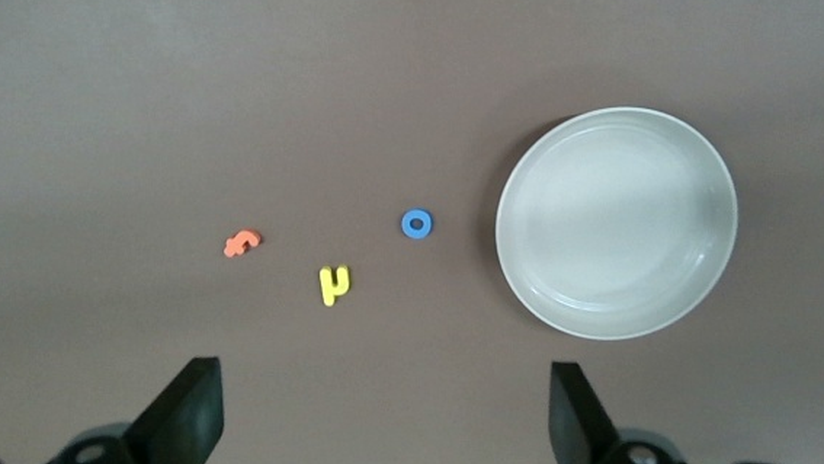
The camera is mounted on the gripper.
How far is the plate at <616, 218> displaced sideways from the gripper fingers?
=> right by 17.4 centimetres
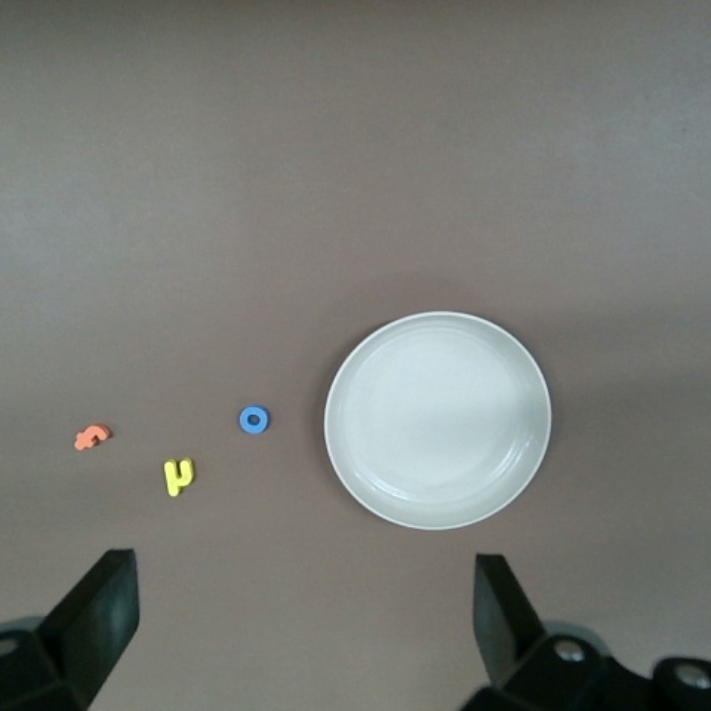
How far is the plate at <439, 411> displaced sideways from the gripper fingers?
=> right by 9.6 centimetres
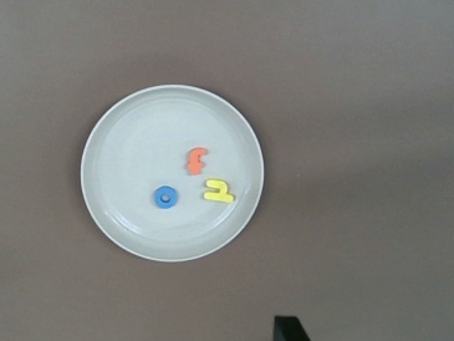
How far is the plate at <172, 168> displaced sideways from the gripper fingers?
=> right by 1.9 centimetres
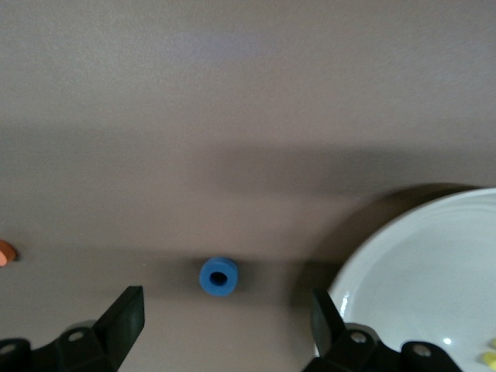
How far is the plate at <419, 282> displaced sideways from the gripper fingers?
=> right by 12.5 centimetres
